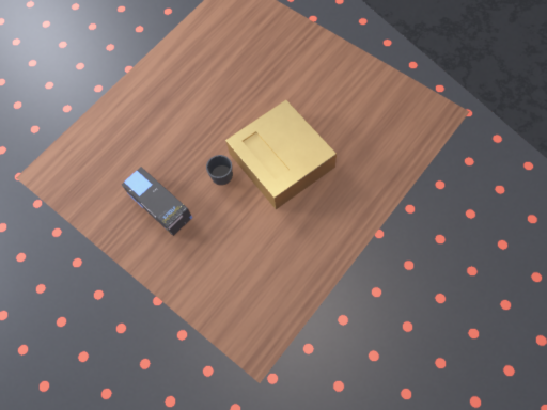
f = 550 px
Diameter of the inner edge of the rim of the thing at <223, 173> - 0.029 m
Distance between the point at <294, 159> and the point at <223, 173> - 0.097 m
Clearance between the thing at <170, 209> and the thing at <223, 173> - 0.050 m
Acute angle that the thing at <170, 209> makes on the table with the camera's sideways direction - 43 deg
